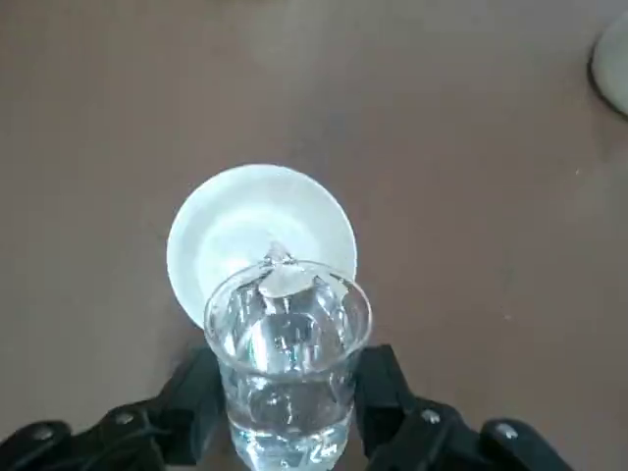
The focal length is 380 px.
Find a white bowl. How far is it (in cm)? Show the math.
Location: (228, 240)
Opposite edges: (167, 264), (342, 208)
Span in the image = √((342 - 167)² + (264 - 208)²) = 184 px
Real span ≈ 11.7 cm
Depth = focal length · real span / span in the image = 380 · 11.7 / 184 = 24.2 cm
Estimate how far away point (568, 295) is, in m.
0.34
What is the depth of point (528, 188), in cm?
35.8
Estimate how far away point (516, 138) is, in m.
0.37
